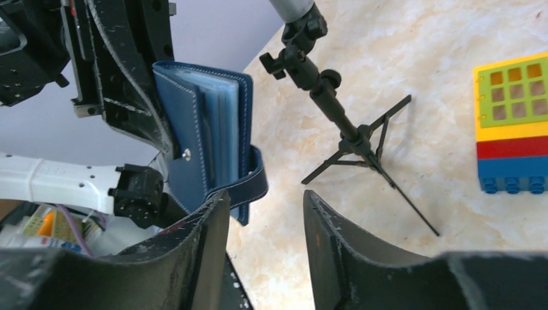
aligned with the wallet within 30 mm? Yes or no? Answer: No
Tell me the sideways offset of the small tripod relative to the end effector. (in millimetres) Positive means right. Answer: +30
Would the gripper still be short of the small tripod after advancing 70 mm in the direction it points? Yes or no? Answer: Yes
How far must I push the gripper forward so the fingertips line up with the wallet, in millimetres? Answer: 45
